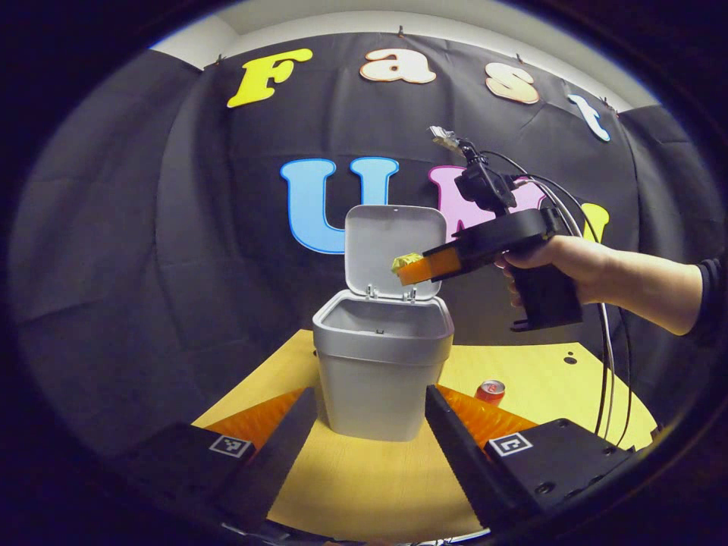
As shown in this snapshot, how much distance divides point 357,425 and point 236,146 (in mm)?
902

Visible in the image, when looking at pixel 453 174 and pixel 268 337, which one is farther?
pixel 268 337

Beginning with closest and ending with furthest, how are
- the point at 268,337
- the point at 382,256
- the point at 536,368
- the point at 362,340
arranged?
the point at 362,340 < the point at 382,256 < the point at 536,368 < the point at 268,337

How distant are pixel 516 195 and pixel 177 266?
41.22 inches

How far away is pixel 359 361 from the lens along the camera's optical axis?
1.006ft

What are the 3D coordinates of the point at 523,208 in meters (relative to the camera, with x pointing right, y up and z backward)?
(0.455, 0.216, -0.563)

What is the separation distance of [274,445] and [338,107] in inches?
30.76

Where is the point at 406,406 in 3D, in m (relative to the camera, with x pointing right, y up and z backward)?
(0.065, -0.237, -0.323)

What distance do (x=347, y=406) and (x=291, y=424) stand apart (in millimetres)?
301

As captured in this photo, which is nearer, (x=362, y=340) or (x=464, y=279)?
(x=362, y=340)

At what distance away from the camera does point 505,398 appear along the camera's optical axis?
46.7 centimetres

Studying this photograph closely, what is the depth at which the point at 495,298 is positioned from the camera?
2.219ft

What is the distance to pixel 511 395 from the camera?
1.551ft

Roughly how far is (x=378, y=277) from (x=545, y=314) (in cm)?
32.7

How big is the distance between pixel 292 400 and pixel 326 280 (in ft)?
1.993

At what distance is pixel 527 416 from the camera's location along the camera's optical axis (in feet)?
1.240

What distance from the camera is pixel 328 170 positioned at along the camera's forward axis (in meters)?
0.603

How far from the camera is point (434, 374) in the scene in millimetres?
301

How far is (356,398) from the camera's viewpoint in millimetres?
333

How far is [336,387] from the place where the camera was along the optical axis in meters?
0.332

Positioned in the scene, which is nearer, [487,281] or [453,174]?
[453,174]

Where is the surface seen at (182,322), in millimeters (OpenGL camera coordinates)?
(-614, -183, -632)

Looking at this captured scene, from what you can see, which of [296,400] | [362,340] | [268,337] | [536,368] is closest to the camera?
[296,400]
